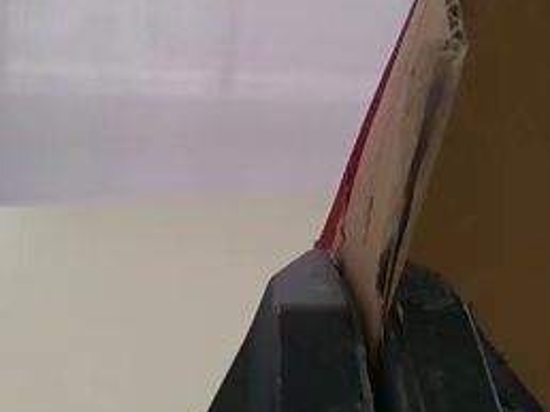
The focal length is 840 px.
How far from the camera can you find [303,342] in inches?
2.79

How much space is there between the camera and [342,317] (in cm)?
7.4

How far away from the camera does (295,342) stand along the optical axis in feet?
0.232

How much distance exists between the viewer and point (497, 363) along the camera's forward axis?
70 millimetres

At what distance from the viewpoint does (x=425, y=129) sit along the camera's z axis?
0.232ft

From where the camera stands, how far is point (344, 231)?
0.085 meters

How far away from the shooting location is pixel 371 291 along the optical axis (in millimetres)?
75

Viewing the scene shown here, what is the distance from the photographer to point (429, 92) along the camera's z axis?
7.0 cm
